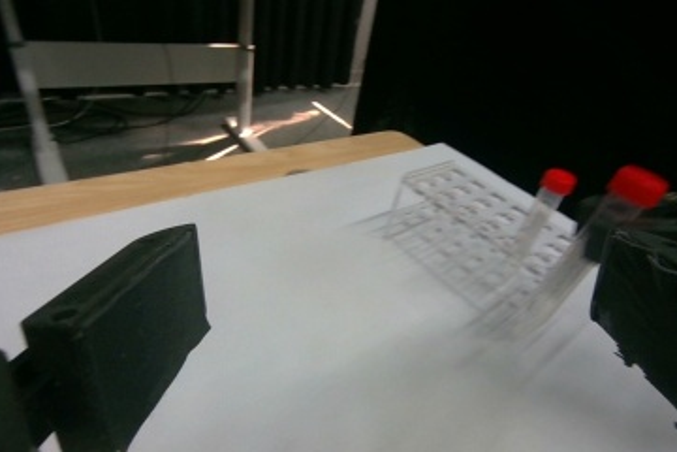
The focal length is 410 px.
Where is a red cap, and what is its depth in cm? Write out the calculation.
Pixel: (636, 183)
Endpoints: (631, 200), (647, 170)
Size in pixels = √((647 - 631)² + (200 - 170)²) = 34 px
Physical size ≈ 1.6 cm
Distance from the camera = focal length · physical size / size in pixels = 410 · 1.6 / 34 = 19.3 cm
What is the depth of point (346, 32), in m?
2.426
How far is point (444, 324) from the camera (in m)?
0.334
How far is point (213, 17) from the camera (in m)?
1.909
